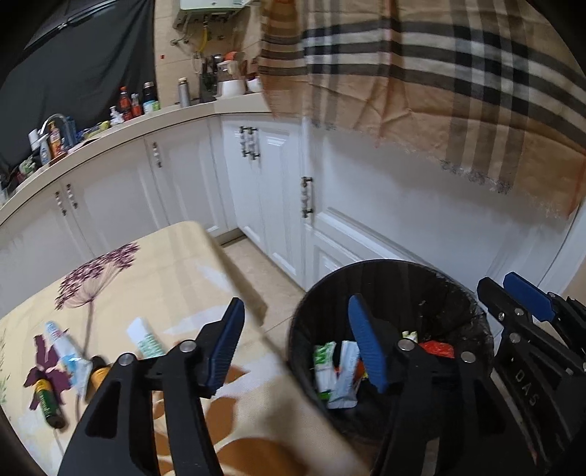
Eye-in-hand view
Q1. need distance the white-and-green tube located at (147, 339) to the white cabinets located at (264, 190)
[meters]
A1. approx. 0.707 meters

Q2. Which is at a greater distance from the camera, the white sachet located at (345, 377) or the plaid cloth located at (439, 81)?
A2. the white sachet

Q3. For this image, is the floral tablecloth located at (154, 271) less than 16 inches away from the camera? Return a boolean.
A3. true

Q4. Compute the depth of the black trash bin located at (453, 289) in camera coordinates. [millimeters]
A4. approx. 278 millimeters

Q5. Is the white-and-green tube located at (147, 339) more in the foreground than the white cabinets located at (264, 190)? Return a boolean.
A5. true

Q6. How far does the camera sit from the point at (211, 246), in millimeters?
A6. approx. 258 millimeters

